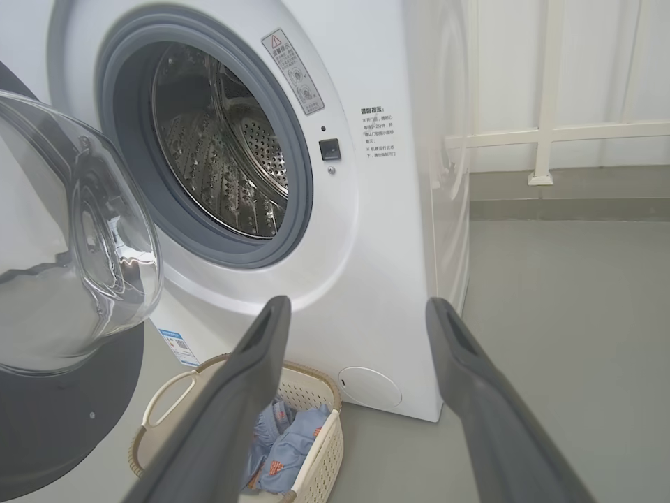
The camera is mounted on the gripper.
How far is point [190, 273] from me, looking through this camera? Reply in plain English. The distance between the lens and point [190, 273] is 61 cm.
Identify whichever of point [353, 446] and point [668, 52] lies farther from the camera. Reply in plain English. Comparing point [668, 52] and point [353, 446], the more distant object is point [668, 52].
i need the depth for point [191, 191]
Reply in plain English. The depth at point [191, 191] is 64 cm.
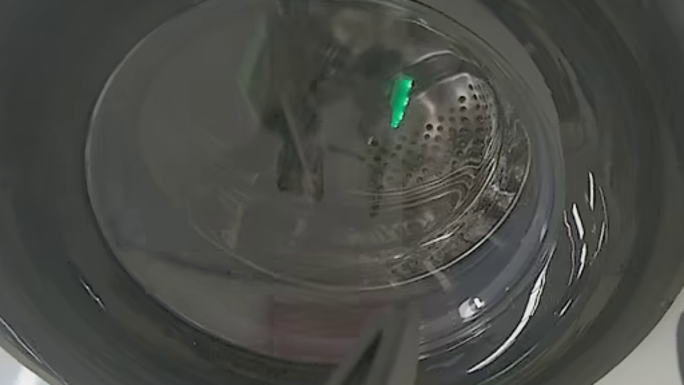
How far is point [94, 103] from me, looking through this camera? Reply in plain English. The distance between the lens and point [94, 103] is 43 cm.
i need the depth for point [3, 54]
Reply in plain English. The depth at point [3, 54] is 39 cm.
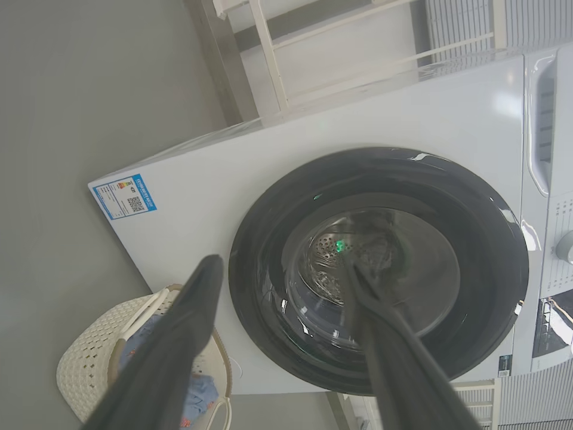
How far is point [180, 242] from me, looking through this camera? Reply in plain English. The distance between the lens and point [180, 242] is 53 cm.
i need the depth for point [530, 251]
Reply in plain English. The depth at point [530, 251] is 45 cm.
